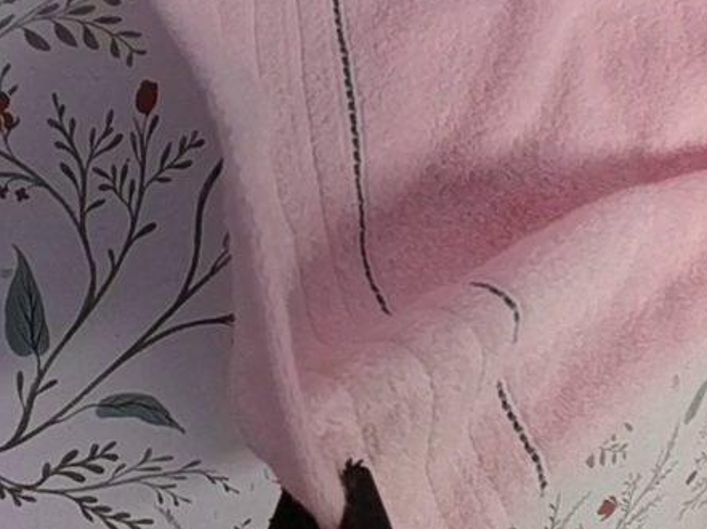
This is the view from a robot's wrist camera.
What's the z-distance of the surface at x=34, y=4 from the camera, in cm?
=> 13.2cm
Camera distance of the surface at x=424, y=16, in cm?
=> 16.3cm
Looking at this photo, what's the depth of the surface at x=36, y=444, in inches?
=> 5.8in
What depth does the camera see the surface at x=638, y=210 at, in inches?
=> 7.0in
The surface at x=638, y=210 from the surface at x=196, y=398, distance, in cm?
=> 16.3cm
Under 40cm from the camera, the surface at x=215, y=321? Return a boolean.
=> true
